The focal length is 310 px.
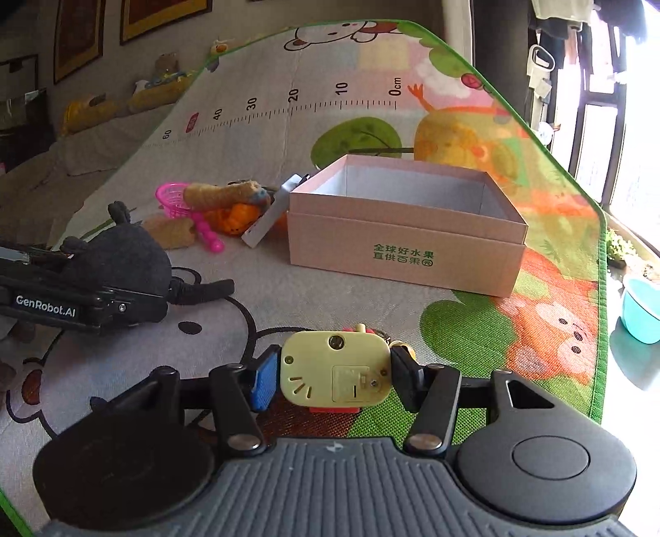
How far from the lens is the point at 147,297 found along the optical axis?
16.5cm

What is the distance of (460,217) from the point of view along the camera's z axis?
0.215m

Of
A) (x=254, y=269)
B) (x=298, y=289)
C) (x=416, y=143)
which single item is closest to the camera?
(x=298, y=289)

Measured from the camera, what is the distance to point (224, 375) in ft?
0.283

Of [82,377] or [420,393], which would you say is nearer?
[420,393]

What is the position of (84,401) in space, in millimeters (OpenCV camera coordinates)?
(-163, 80, 139)

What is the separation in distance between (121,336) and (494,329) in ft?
0.938

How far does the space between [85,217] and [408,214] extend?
0.757m

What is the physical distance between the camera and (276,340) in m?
0.200

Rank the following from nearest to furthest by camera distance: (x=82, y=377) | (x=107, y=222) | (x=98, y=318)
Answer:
(x=98, y=318) < (x=82, y=377) < (x=107, y=222)

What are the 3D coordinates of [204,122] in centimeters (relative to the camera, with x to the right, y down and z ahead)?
(-31.2, -37.6, 62.5)

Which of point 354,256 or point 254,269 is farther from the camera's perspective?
point 254,269

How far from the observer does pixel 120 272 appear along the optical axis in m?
0.155

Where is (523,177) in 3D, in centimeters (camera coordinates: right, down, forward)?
(31.0, -16.7, 41.6)

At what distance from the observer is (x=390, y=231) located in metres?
0.235

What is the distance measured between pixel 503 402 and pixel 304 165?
0.532m

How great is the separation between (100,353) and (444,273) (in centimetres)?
27.9

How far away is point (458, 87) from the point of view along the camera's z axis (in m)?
0.467

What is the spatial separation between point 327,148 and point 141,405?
52.9 cm

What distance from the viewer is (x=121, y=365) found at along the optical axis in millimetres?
170

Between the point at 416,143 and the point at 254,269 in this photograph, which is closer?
the point at 254,269

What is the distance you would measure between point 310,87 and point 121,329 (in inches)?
21.54

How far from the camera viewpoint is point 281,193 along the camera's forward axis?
271 millimetres
